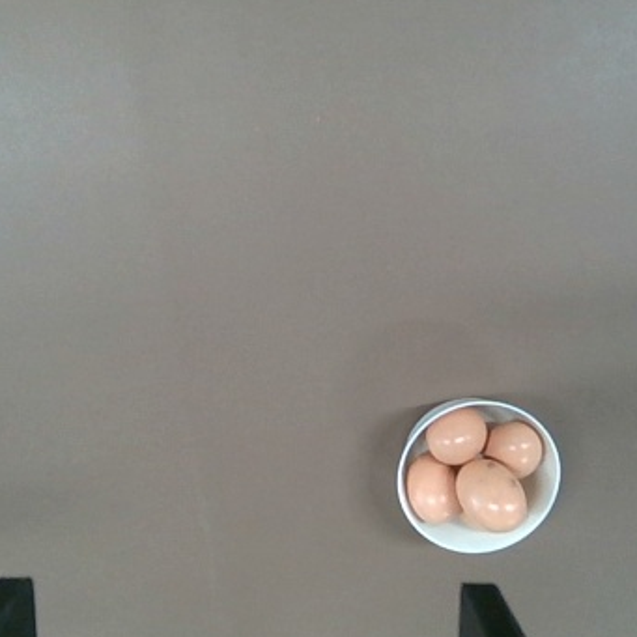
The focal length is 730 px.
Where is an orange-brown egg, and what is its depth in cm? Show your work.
Location: (514, 443)
Edges: (491, 430), (539, 462)
Apparent span = √((539 - 491)² + (462 - 430)²) = 58 px
Real span ≈ 4.0 cm
Distance = focal length × real span / apparent span = 730 × 4.0 / 58 = 50.3 cm
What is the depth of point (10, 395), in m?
0.557
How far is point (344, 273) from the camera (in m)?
0.536
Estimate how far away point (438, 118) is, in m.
0.512
